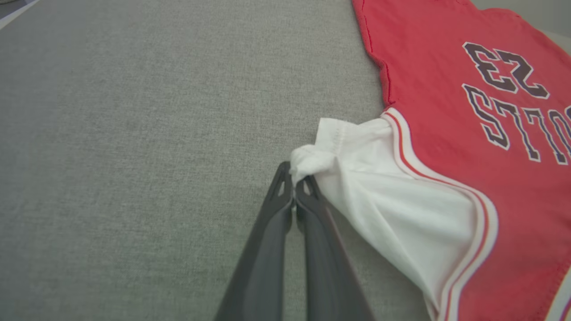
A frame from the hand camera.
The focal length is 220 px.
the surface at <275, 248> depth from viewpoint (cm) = 6
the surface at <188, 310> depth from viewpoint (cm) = 11
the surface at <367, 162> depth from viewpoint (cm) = 15
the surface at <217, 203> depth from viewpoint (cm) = 13
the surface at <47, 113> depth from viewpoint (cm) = 14
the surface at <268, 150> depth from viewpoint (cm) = 15
